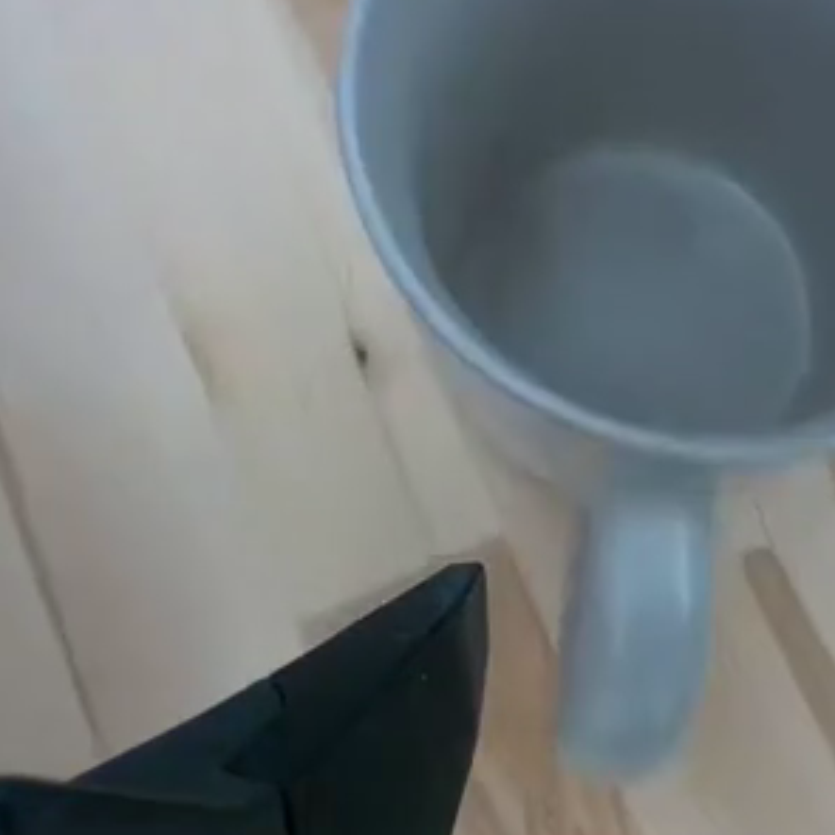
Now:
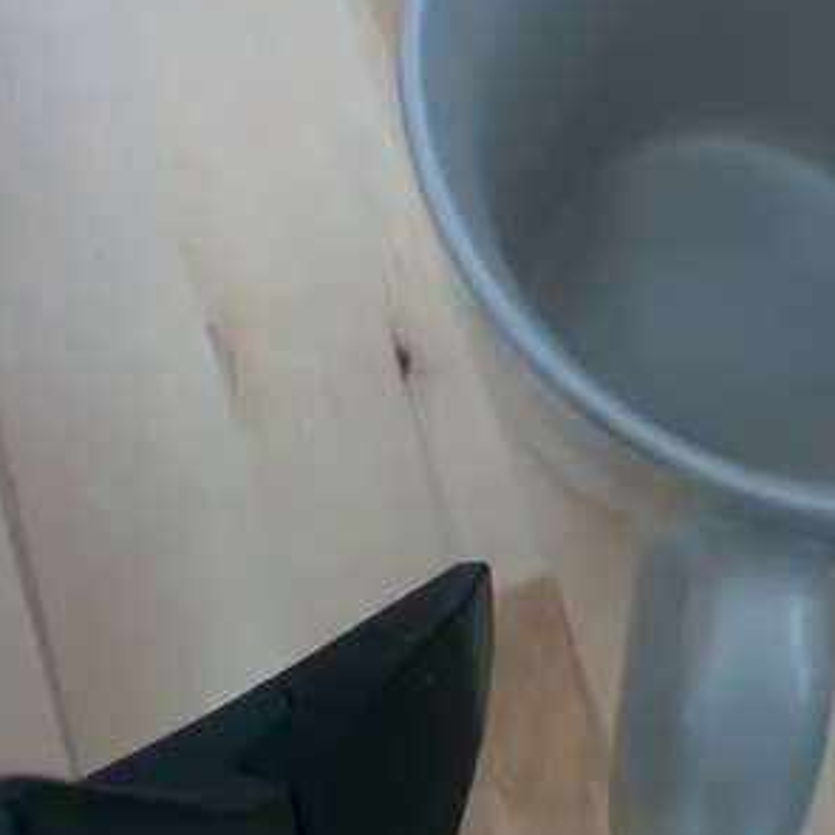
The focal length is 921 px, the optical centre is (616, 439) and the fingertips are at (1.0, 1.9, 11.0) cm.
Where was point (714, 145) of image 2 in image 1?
[623, 148]
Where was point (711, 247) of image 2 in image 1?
[626, 237]
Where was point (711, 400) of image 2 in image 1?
[633, 370]
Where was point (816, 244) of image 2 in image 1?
[719, 237]
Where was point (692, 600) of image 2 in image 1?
[617, 545]
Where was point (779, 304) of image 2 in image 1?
[689, 281]
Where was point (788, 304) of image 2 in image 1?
[697, 281]
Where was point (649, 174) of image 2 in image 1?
[564, 185]
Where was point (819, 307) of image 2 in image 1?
[724, 281]
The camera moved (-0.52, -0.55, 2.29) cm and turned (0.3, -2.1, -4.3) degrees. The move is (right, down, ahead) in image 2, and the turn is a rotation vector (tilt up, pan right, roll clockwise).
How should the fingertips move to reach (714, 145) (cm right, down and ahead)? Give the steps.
Same point in image 1: (623, 148)
Lens distortion: small
Corrected for the turn = (623, 148) rotated by (-0.3, 2.1, 4.3) degrees = (678, 156)
Disparity in x = 678 - 714 = -36 px
Pixels from centre = 678 - 616 = 62 px
Depth = (focal length · move right - pixels from centre · move ahead) / disparity = (921 · (-0.52) - 62 · 2.29) / (-36) = (-478.92 - 141.98) / (-36) = -620.9 / (-36) = 17.2 cm
Right of the camera = (x - centre x) · depth / focal length = (714 - 616) · 17.2 / 921 = 1.8 cm
Down from the camera = (y - centre y) · depth / focal length = (145 - 439) · 17.2 / 921 = -5.5 cm
Offset = (right, down, depth) - fingertips = (1.8, -5.5, 17.2) - (1.0, 1.9, 11.0) = (0.8, -7.4, 6.2) cm
Between the fingers? no
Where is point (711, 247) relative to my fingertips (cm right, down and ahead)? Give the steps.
Same point in image 1: (626, 237)
Lens distortion: small
Corrected for the turn = (626, 237) rotated by (-0.3, 2.1, 4.3) degrees = (675, 244)
Disparity in x = 675 - 711 = -36 px
Pixels from centre = 675 - 616 = 59 px
Depth = (focal length · move right - pixels from centre · move ahead) / disparity = (921 · (-0.52) - 59 · 2.29) / (-36) = (-478.92 - 135.11) / (-36) = -614.03 / (-36) = 17.1 cm
Right of the camera = (x - centre x) · depth / focal length = (711 - 616) · 17.1 / 921 = 1.8 cm
Down from the camera = (y - centre y) · depth / focal length = (247 - 439) · 17.1 / 921 = -3.6 cm
Offset = (right, down, depth) - fingertips = (1.8, -3.6, 17.1) - (1.0, 1.9, 11.0) = (0.8, -5.5, 6.1) cm
Between the fingers? no
